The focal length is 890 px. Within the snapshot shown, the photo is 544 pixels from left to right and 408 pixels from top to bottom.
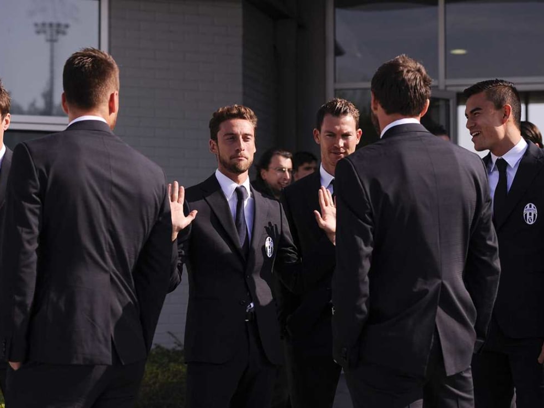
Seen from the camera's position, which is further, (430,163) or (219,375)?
(219,375)

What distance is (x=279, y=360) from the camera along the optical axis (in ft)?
14.2

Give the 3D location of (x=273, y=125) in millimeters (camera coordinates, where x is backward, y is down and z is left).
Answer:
(-10123, -886, -18)

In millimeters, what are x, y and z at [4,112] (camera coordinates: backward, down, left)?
(-4429, -460, 1341)

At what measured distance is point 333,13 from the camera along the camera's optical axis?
404 inches

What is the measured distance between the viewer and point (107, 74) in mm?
3462

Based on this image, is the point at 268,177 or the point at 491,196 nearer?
the point at 491,196

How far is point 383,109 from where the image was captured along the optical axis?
3.70 m

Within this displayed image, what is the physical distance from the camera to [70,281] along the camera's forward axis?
10.7 feet

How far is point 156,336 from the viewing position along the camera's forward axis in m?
8.80

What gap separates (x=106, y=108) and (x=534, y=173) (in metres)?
2.14

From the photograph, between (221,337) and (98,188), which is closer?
(98,188)

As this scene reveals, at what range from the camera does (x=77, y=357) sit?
324cm

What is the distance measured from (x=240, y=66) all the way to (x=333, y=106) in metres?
4.30

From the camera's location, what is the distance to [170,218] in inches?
141

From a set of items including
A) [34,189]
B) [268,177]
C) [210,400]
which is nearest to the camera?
[34,189]

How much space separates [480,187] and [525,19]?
6928 mm

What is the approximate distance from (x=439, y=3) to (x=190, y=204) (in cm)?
654

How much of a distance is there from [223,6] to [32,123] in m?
2.26

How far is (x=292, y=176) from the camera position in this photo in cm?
800

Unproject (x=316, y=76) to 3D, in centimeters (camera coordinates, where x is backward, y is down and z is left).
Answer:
(-1025, -147, -51)

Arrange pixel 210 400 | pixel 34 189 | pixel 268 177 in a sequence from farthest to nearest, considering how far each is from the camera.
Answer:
1. pixel 268 177
2. pixel 210 400
3. pixel 34 189

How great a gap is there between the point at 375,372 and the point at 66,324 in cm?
120
